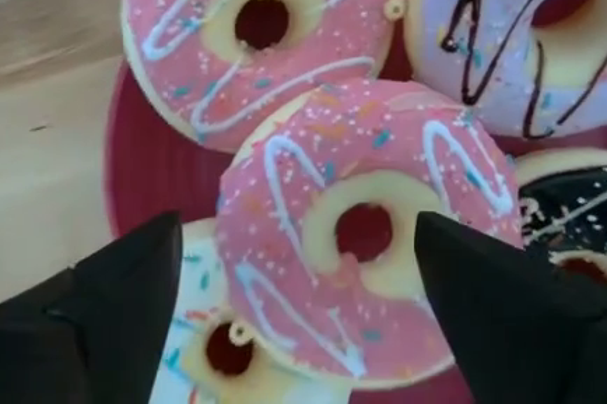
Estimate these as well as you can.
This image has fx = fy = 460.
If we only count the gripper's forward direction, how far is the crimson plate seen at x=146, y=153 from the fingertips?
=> In the gripper's forward direction, the gap from the tips to the crimson plate seen at x=146, y=153 measures 2.1in.
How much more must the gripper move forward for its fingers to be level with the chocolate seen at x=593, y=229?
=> The approach depth from the fingertips to the chocolate seen at x=593, y=229 is about 0.6in.
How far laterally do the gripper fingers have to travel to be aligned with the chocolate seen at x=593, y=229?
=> With respect to the gripper tips, the lateral displacement of the chocolate seen at x=593, y=229 is 3.3in right.
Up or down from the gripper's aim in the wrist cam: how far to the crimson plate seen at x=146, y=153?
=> For the arm to point straight at the crimson plate seen at x=146, y=153, its up/down shift in the gripper's own frame is 0.1in up.
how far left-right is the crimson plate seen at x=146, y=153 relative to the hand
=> The horizontal offset in the image from the tool tip to the crimson plate seen at x=146, y=153 is 2.0in left.
